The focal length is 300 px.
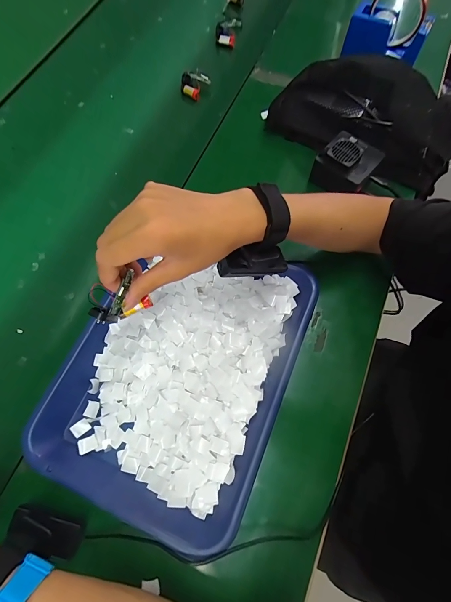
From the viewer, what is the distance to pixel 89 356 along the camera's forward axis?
0.375m

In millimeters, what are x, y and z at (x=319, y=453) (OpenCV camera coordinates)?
(109, 176, 345)

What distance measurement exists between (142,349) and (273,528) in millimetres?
244

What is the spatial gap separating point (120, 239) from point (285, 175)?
0.435 meters

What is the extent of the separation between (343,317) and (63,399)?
0.364 m

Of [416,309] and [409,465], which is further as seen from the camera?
[416,309]

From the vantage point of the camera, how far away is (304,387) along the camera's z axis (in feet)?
1.218

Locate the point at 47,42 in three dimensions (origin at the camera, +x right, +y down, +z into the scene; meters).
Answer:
(-0.389, -0.564, 0.649)

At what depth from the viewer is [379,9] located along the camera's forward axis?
1.640 ft

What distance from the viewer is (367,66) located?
17.23 inches

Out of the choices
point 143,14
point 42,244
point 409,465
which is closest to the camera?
point 409,465

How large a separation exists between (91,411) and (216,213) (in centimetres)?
28.2

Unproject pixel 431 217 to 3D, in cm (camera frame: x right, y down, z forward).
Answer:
(20.6, -8.4, 29.8)

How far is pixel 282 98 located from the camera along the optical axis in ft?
1.576

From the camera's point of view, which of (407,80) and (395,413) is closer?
(395,413)

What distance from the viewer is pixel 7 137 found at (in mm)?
531

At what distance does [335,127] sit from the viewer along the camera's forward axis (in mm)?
470

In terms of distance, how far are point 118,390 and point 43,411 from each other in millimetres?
84

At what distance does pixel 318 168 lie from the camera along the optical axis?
1.467 feet

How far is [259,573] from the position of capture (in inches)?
11.88

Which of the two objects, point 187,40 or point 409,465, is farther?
point 187,40

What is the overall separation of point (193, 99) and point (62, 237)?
0.355 metres

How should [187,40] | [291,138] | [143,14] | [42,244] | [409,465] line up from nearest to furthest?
[409,465]
[42,244]
[291,138]
[187,40]
[143,14]
